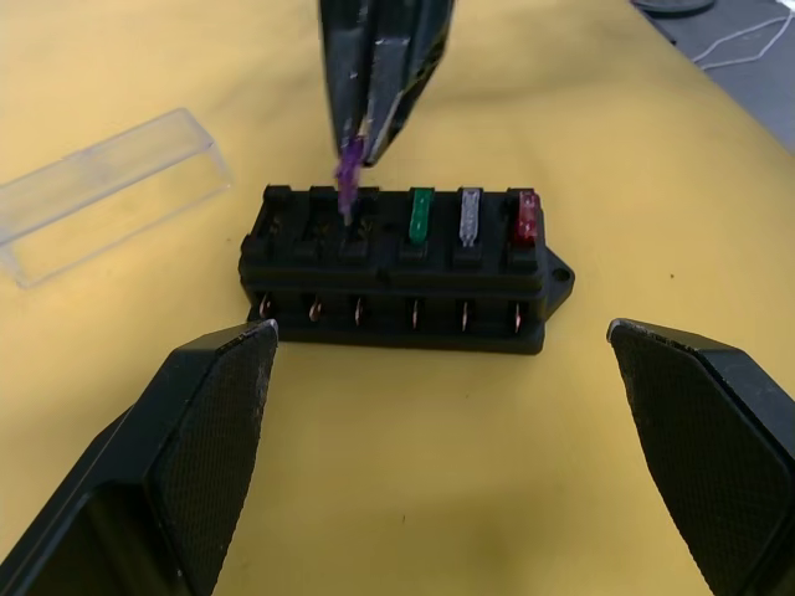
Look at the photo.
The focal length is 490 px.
(1) Scanning the photo from right to left, which object comes up first: the small purple fuse located at (349,167) or the red fuse located at (526,230)?
Solution: the red fuse
(2) Which side edge of the image, right or left, would the red fuse located at (526,230) reach first if pushed sideways along the shortest route out?
Solution: right
